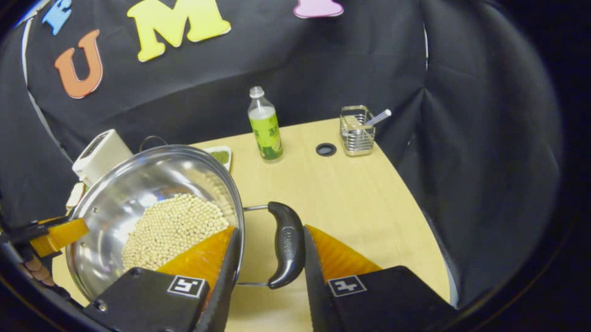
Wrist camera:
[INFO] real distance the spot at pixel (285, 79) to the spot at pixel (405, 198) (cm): 56
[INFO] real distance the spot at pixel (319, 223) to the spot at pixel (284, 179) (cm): 15
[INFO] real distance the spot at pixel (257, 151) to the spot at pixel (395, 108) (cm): 63
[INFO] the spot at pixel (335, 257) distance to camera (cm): 10
